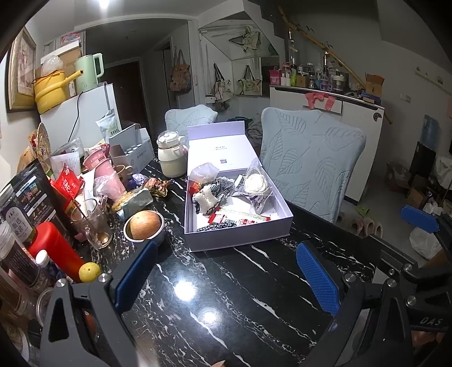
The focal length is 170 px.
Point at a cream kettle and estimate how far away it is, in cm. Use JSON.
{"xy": [173, 152], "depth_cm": 54.8}
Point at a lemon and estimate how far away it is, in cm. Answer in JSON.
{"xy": [90, 270], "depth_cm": 24.5}
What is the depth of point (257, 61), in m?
2.15
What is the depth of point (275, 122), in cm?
66.9
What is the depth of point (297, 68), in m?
1.42
